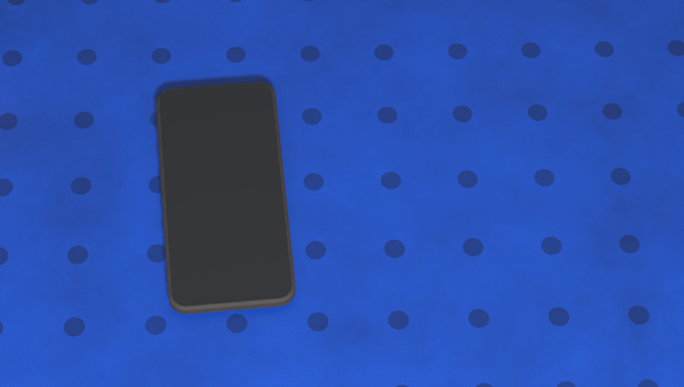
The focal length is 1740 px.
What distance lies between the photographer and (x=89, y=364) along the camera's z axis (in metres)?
0.95

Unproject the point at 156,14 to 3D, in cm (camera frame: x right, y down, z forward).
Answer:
(-11.3, -10.9, 106.1)

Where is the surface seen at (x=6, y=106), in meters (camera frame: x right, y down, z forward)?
(-0.198, -0.051, 1.026)

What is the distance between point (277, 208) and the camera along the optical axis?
98.7cm

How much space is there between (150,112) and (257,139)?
0.07 m

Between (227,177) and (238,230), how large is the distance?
0.04 metres

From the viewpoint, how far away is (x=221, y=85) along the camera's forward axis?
102.7 centimetres

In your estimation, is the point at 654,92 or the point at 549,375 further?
the point at 654,92

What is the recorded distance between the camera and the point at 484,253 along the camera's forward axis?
0.98 metres

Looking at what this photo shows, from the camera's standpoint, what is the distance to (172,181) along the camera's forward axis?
3.262 feet

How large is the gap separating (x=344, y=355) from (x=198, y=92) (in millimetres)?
186

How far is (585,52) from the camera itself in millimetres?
1054

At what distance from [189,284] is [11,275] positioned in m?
0.10

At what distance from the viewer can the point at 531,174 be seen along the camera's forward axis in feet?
3.32

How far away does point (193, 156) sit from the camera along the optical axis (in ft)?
3.29

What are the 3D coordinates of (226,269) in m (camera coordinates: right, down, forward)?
(-0.064, 0.042, 0.967)

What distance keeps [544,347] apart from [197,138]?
0.23m

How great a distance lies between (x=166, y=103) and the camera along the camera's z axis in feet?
3.35

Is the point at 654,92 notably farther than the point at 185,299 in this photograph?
Yes

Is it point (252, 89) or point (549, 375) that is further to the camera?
point (252, 89)

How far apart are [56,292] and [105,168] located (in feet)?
0.27
